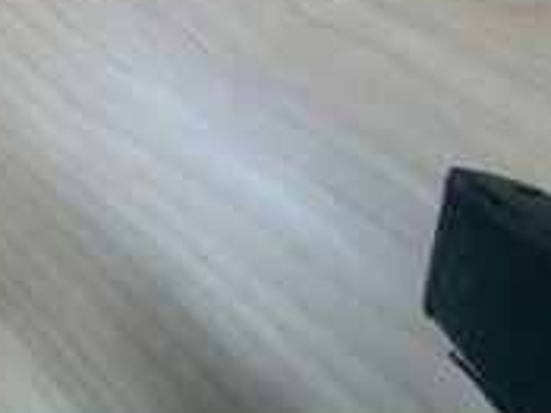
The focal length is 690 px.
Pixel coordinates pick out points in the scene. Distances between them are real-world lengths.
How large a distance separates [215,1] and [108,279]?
0.10 metres

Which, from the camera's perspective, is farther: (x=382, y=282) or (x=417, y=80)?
(x=417, y=80)

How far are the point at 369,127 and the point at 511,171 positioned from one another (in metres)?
0.04

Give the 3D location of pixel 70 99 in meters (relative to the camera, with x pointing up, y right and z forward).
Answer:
(0.032, -0.060, 0.194)

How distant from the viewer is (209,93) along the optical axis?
19.7 centimetres

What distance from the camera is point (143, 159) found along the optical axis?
187 millimetres

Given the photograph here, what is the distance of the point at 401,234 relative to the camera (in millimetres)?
180

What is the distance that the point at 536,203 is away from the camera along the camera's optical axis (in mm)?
93

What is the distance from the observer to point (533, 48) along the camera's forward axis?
206 millimetres

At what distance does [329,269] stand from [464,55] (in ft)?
0.25

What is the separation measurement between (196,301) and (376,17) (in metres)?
0.10

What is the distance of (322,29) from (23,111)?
0.09m

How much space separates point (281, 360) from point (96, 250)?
0.05m

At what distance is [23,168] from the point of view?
0.603ft

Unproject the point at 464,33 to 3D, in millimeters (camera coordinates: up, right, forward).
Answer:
(49, 52, 208)

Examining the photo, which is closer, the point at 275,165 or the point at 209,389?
the point at 209,389

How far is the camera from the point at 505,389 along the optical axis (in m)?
0.09

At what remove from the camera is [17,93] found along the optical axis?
0.20 meters

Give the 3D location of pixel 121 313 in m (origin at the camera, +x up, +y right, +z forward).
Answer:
(-0.027, -0.038, 0.167)

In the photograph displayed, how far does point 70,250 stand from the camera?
0.569 ft
